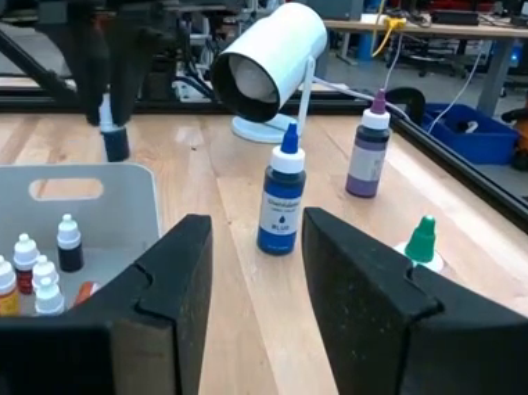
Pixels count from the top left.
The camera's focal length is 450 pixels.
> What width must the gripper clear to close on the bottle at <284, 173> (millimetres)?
32 mm.
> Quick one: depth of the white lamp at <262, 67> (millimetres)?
509 mm.
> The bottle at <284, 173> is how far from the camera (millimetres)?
353 mm.
